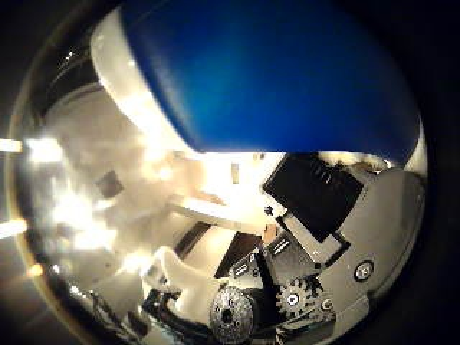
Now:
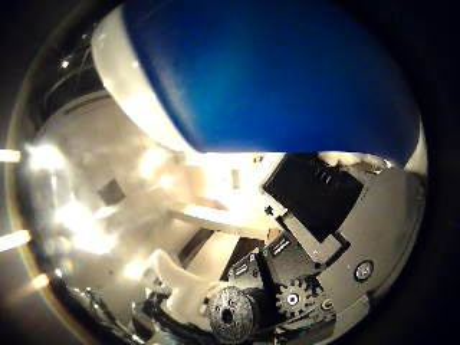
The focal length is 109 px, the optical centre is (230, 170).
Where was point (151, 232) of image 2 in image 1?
[149, 225]
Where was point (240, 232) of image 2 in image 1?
[238, 227]
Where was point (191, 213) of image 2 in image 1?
[190, 206]
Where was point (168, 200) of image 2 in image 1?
[167, 193]
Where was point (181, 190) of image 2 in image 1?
[180, 183]
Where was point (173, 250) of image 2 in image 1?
[171, 243]
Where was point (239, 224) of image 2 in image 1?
[237, 220]
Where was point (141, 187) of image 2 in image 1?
[140, 180]
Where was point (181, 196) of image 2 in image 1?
[180, 189]
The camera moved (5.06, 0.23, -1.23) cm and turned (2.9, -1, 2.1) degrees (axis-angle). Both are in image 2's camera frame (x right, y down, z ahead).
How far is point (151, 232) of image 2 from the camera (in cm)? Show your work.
In image 1: (149, 225)
Lens distortion: too large to triangulate
Estimated depth ≈ 217.0 cm
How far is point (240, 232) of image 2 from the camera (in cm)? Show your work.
In image 1: (238, 227)
Lens distortion: too large to triangulate
Estimated depth ≈ 237.0 cm
